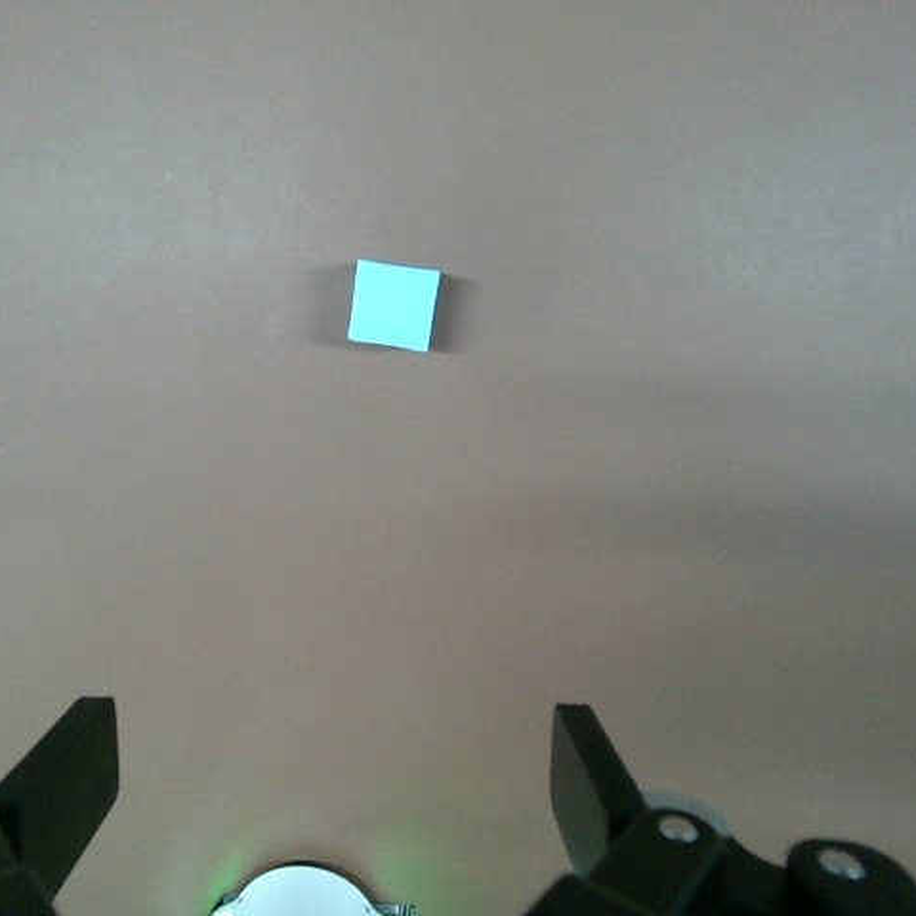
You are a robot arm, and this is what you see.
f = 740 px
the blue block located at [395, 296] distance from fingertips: 41.7 centimeters
